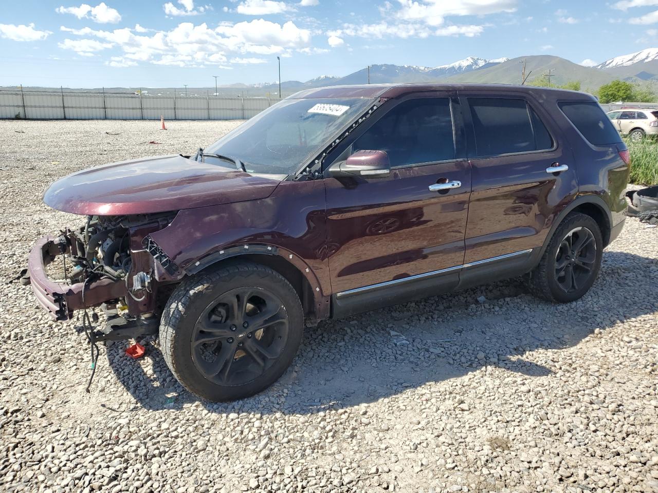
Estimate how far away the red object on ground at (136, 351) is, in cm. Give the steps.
Endpoints: (125, 351), (145, 351)
Real size ≈ 14.6 cm
Size in the image = 145 − 125 = 20 px
Focal length ≈ 510 px
Depth = focal length × real size / size in the image = 510 × 14.6 / 20 = 372.3 cm
